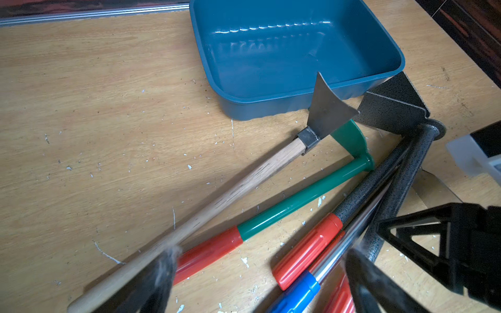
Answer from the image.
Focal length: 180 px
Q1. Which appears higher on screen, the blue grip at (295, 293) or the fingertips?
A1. The fingertips are higher in the photo.

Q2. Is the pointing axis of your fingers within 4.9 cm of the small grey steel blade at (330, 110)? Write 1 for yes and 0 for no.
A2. 0

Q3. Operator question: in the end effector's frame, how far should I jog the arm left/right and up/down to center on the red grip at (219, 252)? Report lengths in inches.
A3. Go 1.7 in left and 4.3 in down.

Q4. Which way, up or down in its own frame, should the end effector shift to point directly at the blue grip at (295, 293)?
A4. The gripper should go down.

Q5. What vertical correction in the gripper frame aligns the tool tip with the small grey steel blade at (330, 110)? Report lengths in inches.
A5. Move 1.5 in up.

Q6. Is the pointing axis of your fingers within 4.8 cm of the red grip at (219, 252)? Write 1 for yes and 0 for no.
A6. 0

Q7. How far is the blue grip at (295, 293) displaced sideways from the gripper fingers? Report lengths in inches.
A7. 1.9 in right, roughly.

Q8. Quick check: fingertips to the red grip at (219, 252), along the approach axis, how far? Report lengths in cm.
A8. That'd be 8.3 cm.

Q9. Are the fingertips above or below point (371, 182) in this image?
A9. The fingertips appear below point (371, 182) in the image.

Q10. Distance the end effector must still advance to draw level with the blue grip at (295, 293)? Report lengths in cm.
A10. Around 5.6 cm to go.

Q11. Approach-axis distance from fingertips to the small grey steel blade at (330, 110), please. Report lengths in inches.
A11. I'd say 6.2 in.

